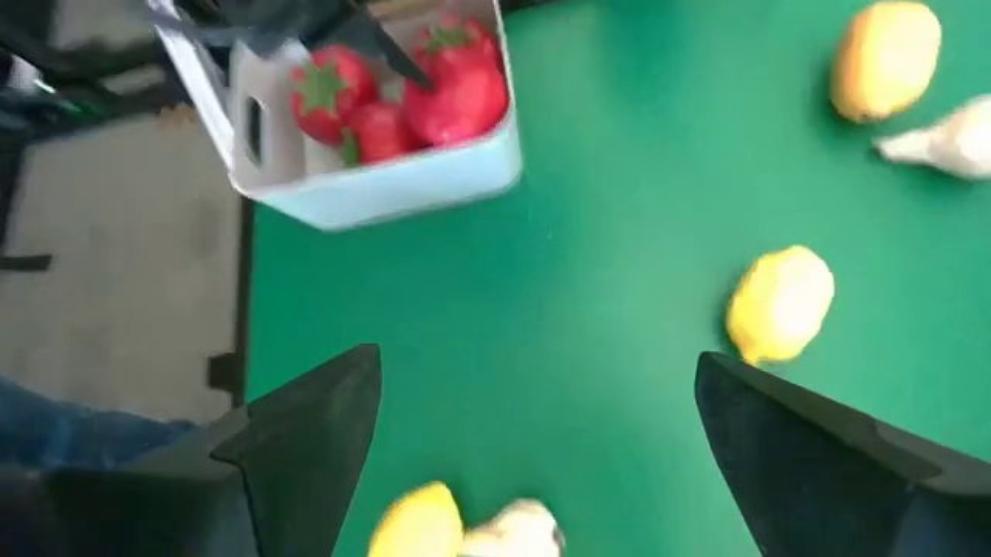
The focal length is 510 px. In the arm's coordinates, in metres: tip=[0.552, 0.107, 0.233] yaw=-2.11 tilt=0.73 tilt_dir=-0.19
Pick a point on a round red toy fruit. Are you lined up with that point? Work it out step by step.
Round red toy fruit: pixel (452, 110)
Where the gripper would land if lowered straight down: (618, 421)
Offset right in the image ≈ -0.078 m
Offset up in the image ≈ 0.173 m
Image right, in the arm's axes = (cos(yaw), sin(yaw)) = (cos(-2.11), sin(-2.11)) = (-0.513, -0.858)
Image up, in the arm's axes = (-sin(yaw), cos(yaw)) = (0.858, -0.513)
Move = offset right × image right + offset up × image up = -0.078 × (-0.513, -0.858) + 0.173 × (0.858, -0.513) = (0.188, -0.022) m
Goal = tip + move = (0.552, 0.107) + (0.188, -0.022) = (0.740, 0.085) m
Length of the move = √(0.188² + (-0.022)²) = 0.189 m
Lined up (within 0.02 m)? 0.189 ≥ 0.02, so no
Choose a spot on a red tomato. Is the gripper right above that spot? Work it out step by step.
Red tomato: pixel (335, 85)
Where the gripper would land if lowered straight down: (618, 421)
Offset right in the image ≈ -0.173 m
Offset up in the image ≈ 0.223 m
Image right, in the arm's axes = (cos(yaw), sin(yaw)) = (cos(-2.11), sin(-2.11)) = (-0.513, -0.858)
Image up, in the arm's axes = (-sin(yaw), cos(yaw)) = (0.858, -0.513)
Move = offset right × image right + offset up × image up = -0.173 × (-0.513, -0.858) + 0.223 × (0.858, -0.513) = (0.280, 0.034) m
Goal = tip + move = (0.552, 0.107) + (0.280, 0.034) = (0.832, 0.141) m
Length of the move = √(0.280² + 0.034²) = 0.282 m
Lined up (within 0.02 m)? 0.282 ≥ 0.02, so no
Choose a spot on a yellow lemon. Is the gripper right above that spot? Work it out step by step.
Yellow lemon: pixel (889, 48)
Where the gripper would land if lowered straight down: (618, 421)
Offset right in the image ≈ 0.171 m
Offset up in the image ≈ 0.206 m
Image right, in the arm's axes = (cos(yaw), sin(yaw)) = (cos(-2.11), sin(-2.11)) = (-0.513, -0.858)
Image up, in the arm's axes = (-sin(yaw), cos(yaw)) = (0.858, -0.513)
Move = offset right × image right + offset up × image up = 0.171 × (-0.513, -0.858) + 0.206 × (0.858, -0.513) = (0.089, -0.252) m
Goal = tip + move = (0.552, 0.107) + (0.089, -0.252) = (0.641, -0.145) m
Length of the move = √(0.089² + (-0.252)²) = 0.267 m
Lined up (within 0.02 m)? 0.267 ≥ 0.02, so no
